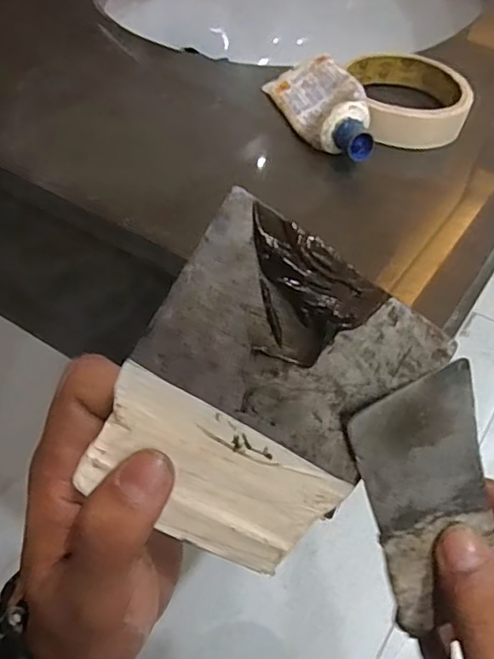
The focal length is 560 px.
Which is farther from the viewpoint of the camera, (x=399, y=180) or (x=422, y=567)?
(x=399, y=180)

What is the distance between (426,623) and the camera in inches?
7.93

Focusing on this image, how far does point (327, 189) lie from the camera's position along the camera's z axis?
31.6cm

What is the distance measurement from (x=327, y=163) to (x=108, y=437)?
0.744 feet

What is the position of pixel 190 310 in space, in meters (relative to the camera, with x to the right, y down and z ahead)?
(-0.016, -0.005, 0.164)

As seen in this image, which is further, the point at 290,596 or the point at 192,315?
the point at 290,596

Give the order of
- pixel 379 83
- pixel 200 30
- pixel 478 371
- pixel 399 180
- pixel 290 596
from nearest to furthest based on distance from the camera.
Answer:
1. pixel 399 180
2. pixel 379 83
3. pixel 200 30
4. pixel 290 596
5. pixel 478 371

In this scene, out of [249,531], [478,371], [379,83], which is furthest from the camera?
[478,371]

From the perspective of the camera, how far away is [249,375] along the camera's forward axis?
0.173 meters

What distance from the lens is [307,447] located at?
182mm

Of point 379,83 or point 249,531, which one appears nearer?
point 249,531

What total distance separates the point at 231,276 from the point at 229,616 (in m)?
0.907

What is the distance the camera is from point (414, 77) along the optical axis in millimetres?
400

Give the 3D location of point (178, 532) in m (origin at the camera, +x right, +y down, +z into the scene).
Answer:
(-0.024, 0.070, 0.186)

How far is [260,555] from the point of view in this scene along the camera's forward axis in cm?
19.3

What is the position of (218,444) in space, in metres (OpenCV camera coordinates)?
(-0.009, 0.038, 0.178)

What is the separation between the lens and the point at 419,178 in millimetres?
339

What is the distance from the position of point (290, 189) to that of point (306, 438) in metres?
0.165

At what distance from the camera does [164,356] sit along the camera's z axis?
16.8 centimetres

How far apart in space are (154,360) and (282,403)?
0.141ft

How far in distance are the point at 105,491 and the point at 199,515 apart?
0.112 ft

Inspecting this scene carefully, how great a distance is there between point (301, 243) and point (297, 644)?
92.2cm

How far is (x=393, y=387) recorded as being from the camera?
18.1 cm
